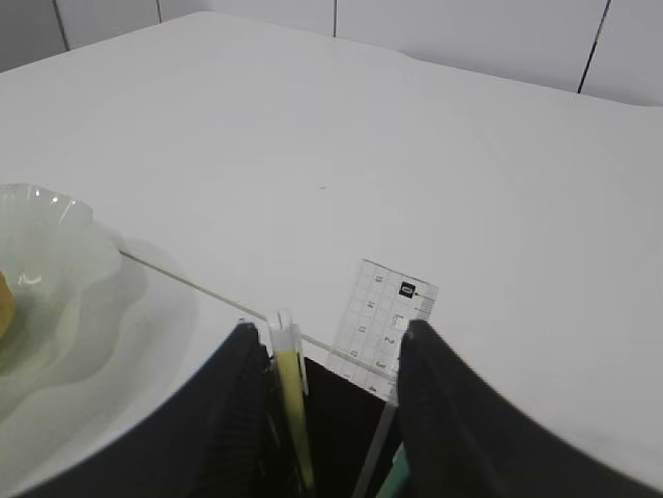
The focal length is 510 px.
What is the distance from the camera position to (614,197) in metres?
0.502

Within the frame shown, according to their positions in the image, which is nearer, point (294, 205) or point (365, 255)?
point (365, 255)

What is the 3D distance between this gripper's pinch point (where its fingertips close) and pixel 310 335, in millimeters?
228

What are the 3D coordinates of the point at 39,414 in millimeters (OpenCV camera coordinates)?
(-166, 105, 289)

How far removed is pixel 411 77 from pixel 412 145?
0.218 m

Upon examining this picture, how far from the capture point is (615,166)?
553 millimetres

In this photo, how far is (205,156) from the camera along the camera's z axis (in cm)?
53.9

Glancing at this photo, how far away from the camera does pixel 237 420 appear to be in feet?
0.290

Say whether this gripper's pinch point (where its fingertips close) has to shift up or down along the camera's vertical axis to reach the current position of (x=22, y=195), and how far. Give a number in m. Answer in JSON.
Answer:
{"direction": "up", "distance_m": 0.049}

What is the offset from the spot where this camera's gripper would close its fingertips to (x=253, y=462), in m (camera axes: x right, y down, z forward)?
(-0.015, 0.021, -0.018)

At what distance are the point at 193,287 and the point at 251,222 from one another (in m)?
0.090

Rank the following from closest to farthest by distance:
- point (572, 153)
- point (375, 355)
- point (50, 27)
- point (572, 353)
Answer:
point (375, 355) < point (572, 353) < point (572, 153) < point (50, 27)

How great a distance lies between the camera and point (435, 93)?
701 millimetres

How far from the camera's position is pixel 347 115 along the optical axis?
634 mm

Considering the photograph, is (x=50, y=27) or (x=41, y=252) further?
(x=50, y=27)

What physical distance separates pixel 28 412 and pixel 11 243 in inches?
5.35

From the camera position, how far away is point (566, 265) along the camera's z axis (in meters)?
0.414

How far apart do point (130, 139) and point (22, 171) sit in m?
0.110

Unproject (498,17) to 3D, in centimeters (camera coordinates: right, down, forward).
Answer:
(24.0, -30.6, 74.2)

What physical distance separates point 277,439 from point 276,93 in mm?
552

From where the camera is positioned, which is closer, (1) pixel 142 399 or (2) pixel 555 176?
(1) pixel 142 399

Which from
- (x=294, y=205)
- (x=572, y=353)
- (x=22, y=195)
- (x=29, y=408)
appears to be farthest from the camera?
(x=294, y=205)

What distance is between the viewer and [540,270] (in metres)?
0.408

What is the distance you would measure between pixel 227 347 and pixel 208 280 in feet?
0.968

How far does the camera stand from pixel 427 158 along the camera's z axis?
55.2 cm

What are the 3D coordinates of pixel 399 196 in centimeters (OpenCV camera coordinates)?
(6.4, -3.1, 48.9)

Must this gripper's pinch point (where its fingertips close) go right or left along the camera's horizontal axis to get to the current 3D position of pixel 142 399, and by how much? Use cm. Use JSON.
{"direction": "left", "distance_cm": 11.1}
